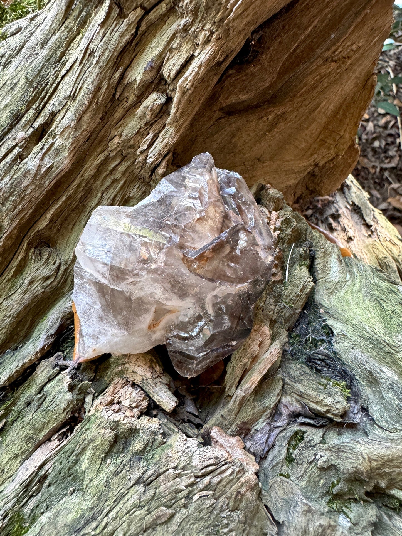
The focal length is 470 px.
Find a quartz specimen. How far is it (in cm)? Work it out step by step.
Pixel: (174, 270)
Edge pixels: (79, 360), (251, 196)
Size in pixels = √((251 - 79)² + (360 - 196)²) = 238 px
Actual size ≈ 8.2 cm
Depth = focal length · actual size / size in pixels = 470 · 8.2 / 238 = 16.2 cm
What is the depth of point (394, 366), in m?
0.17
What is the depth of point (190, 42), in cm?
16.5
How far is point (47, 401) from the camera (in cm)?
16.1
